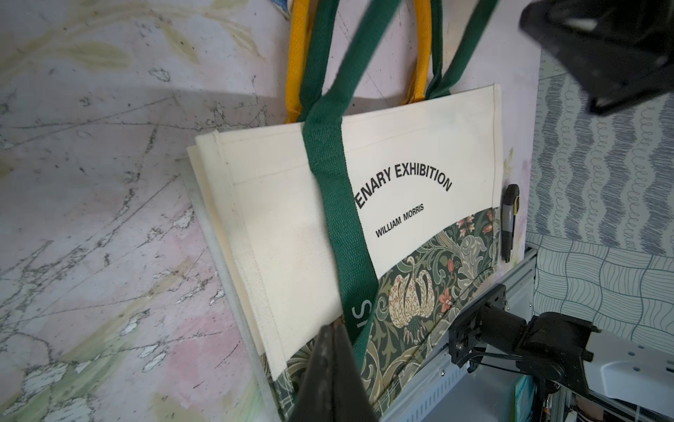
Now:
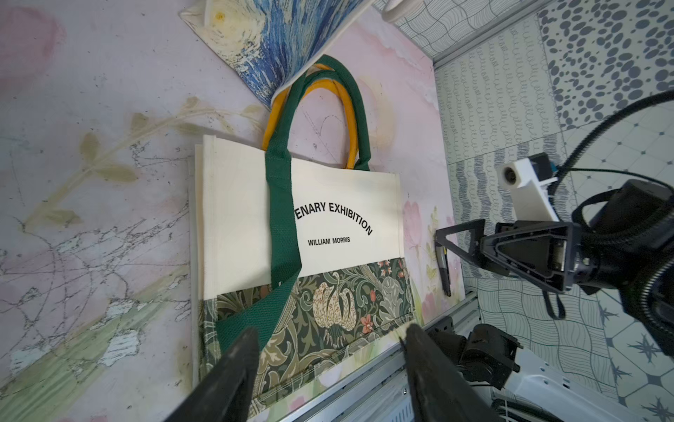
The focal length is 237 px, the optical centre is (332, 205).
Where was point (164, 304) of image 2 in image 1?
[120, 356]
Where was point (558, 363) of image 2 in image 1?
[629, 341]
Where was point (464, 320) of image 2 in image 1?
[517, 283]
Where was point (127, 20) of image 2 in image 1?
out of view
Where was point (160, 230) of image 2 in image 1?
[86, 253]
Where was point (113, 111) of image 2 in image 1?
out of view
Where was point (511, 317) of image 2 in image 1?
[578, 284]
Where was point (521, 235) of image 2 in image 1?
moved
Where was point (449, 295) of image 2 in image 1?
[506, 261]
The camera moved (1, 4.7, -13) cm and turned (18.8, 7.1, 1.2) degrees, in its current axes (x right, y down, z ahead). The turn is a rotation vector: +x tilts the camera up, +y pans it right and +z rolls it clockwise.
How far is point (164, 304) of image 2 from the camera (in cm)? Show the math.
In image 1: (120, 356)
Lens distortion: small, but non-square pixels can throw off triangulation
Depth ≈ 22.8 cm
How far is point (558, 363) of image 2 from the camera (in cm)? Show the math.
In image 1: (629, 341)
Lens distortion: small, but non-square pixels can throw off triangulation
Depth ≈ 59.7 cm
